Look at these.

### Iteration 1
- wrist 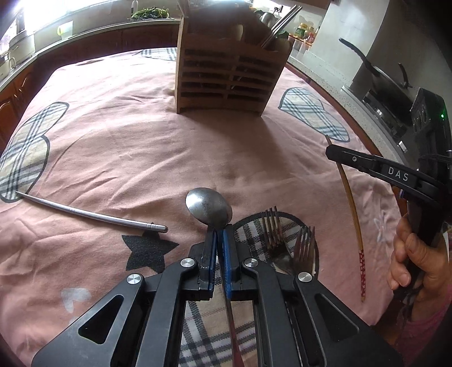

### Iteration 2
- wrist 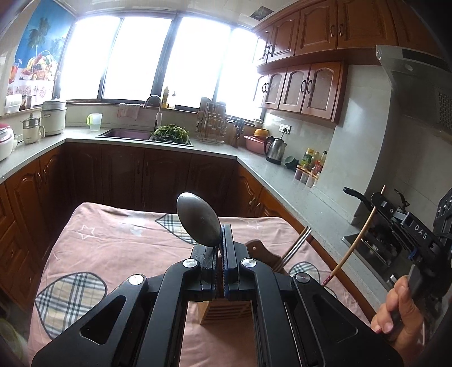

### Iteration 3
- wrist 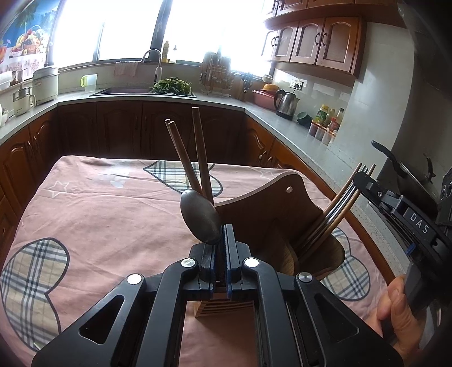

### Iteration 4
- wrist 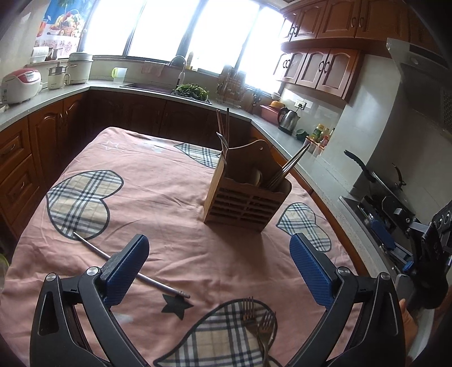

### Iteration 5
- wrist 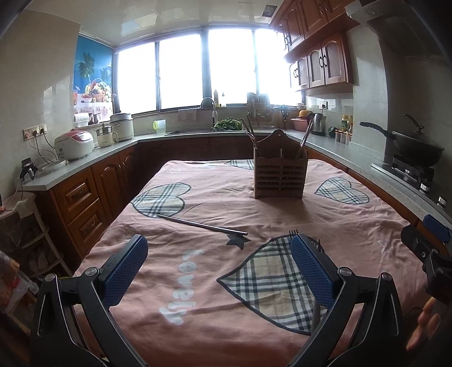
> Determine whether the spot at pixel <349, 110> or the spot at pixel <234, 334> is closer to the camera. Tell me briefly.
Going with the spot at pixel <234, 334>.
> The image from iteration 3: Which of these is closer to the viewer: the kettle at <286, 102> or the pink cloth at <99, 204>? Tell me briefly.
That's the pink cloth.
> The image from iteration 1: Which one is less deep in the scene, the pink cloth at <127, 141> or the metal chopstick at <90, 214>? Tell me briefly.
The metal chopstick, by the look of it.
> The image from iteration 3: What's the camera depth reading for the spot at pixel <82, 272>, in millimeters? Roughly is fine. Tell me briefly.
Close to 171 millimetres.
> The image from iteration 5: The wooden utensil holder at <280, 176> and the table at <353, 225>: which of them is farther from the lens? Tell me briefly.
The wooden utensil holder is deeper.
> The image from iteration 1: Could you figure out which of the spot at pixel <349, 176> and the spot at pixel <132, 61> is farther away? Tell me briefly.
That's the spot at pixel <132, 61>.
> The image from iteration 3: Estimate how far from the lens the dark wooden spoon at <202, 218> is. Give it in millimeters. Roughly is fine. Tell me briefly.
About 91 millimetres from the camera.
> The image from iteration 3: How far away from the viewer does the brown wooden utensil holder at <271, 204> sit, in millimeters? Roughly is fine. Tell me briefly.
About 150 millimetres from the camera.
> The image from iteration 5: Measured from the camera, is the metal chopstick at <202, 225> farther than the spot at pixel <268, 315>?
yes
